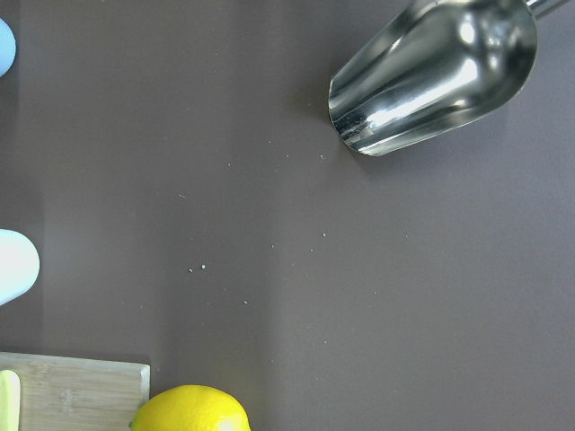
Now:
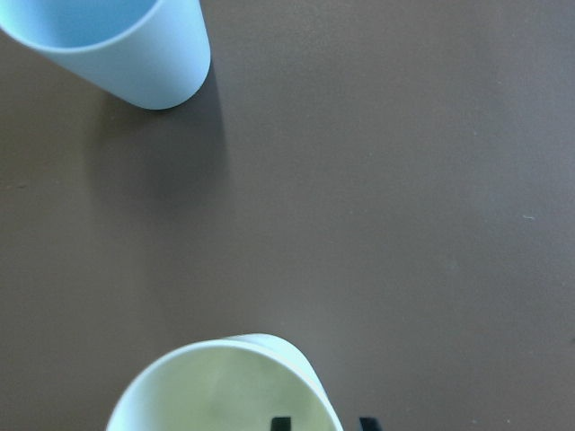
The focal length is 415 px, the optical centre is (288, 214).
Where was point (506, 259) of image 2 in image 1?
[163, 217]
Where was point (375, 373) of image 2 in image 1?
[76, 265]
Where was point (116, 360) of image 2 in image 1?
out of view
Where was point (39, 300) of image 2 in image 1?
out of view
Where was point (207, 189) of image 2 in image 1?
[2, 139]
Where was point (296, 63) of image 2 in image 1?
[69, 69]
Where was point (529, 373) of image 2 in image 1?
[159, 282]
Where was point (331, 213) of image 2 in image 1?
[71, 169]
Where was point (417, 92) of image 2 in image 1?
[137, 104]
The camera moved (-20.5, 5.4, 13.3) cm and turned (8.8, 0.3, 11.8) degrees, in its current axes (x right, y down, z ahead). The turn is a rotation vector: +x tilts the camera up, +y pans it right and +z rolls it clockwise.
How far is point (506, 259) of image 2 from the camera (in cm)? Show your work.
Match in image 1: (163, 217)
Lens distortion: small
Without the rotation = (163, 217) rotated by (-8.8, -0.3, -11.8) degrees = (168, 307)
Disparity in x = 168 - 506 = -338 px
Pixels from centre = 168 - 288 = -120 px
Depth = (focal length * move right - pixels from centre * move ahead) / disparity = (415 * (-20.5) - (-120) * 13.3) / (-338) = (-8507.5 - (-1596)) / (-338) = -6911.5 / (-338) = 20.4 cm
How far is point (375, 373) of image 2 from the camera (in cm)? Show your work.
Match in image 1: (76, 265)
Lens distortion: small
Without the rotation = (76, 265) rotated by (-8.8, -0.3, -11.8) degrees = (87, 376)
Disparity in x = 87 - 375 = -288 px
Pixels from centre = 87 - 288 = -201 px
Depth = (focal length * move right - pixels from centre * move ahead) / disparity = (415 * (-20.5) - (-201) * 13.3) / (-288) = (-8507.5 - (-2673.3)) / (-288) = -5834.2 / (-288) = 20.3 cm
